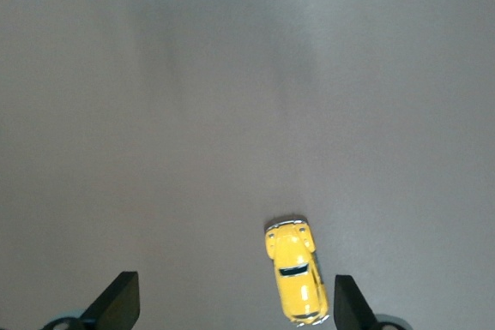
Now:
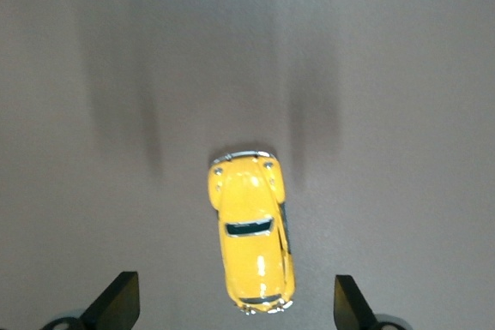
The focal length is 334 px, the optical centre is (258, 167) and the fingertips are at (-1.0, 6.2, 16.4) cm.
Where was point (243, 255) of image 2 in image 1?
[292, 288]
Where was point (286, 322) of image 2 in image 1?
out of view
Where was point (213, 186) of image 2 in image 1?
[269, 245]
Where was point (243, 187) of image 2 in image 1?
[287, 244]
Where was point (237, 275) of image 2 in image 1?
[289, 300]
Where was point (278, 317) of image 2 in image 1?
[320, 327]
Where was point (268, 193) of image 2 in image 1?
[303, 247]
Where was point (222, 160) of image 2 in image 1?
[273, 228]
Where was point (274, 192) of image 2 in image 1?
[307, 246]
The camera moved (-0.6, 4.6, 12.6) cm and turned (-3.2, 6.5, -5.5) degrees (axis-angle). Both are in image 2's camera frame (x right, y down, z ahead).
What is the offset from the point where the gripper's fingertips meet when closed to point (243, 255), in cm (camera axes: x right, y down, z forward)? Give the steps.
Same point in image 1: (292, 288)
Lens distortion: small
Without the rotation = (292, 288) rotated by (3.2, -6.5, 5.5) degrees = (243, 268)
Disparity in y = 268 - 255 = 13 px
Pixels from centre = 268 - 167 = 101 px
Depth = (focal length * move down - pixels from centre * move ahead) / disparity = (334 * 4.6 - 101 * 12.6) / 13 = (1536.4 - 1272.6) / 13 = 263.8 / 13 = 20.3 cm
Right of the camera = (x - centre x) * depth / focal length = (243 - 258) * 20.3 / 334 = -0.9 cm
Down from the camera = (y - centre y) * depth / focal length = (255 - 167) * 20.3 / 334 = 5.3 cm
From the fingertips = (right, down, depth) - fingertips = (-0.9, 5.3, 20.3) - (-1.0, 6.2, 16.4) = (0.1, -0.9, 3.9) cm
Between the fingers? no
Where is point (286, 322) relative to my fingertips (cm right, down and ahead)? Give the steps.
Same point in image 1: out of view, so can't triangulate
Depth by eye ~ 24.7 cm
Right of the camera = (x - centre x) * depth / focal length = (286 - 258) * 24.7 / 334 = 2.1 cm
Down from the camera = (y - centre y) * depth / focal length = (322 - 167) * 24.7 / 334 = 11.5 cm
From the fingertips = (right, down, depth) - fingertips = (2.1, 11.5, 24.7) - (-1.0, 6.2, 16.4) = (3.1, 5.3, 8.3) cm
Between the fingers? no
